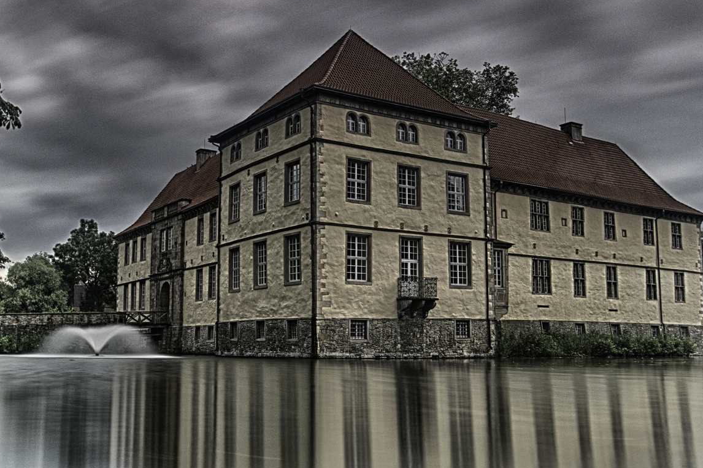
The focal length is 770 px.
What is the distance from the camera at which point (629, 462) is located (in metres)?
4.50

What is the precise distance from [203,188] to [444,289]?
1993cm

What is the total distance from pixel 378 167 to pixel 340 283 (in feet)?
17.7

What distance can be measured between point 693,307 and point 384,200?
25448 millimetres

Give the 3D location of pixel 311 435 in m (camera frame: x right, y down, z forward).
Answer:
(-0.30, 1.50, 5.76)

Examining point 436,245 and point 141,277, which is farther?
point 141,277

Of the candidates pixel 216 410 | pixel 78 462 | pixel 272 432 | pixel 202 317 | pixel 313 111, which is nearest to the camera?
pixel 78 462

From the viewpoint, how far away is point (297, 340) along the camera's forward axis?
31.4 meters

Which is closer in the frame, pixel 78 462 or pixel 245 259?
pixel 78 462

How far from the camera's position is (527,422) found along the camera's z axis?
259 inches

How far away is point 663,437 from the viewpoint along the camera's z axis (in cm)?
569

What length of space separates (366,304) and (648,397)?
73.2ft

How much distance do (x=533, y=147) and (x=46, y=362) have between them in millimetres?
29200

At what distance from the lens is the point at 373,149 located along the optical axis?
32938 millimetres

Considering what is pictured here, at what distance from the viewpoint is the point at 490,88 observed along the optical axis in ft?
162

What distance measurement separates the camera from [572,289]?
41.6m

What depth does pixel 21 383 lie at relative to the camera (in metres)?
11.9

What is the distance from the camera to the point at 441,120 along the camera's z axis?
115 ft

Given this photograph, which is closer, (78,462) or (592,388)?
(78,462)

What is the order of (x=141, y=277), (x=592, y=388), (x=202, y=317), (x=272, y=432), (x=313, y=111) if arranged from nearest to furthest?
1. (x=272, y=432)
2. (x=592, y=388)
3. (x=313, y=111)
4. (x=202, y=317)
5. (x=141, y=277)

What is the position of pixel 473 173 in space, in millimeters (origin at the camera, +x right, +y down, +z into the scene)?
(5723, -2831, 35909)

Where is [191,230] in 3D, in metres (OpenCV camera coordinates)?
(-9.69, -0.25, 46.84)

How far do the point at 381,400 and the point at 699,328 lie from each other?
44406 millimetres
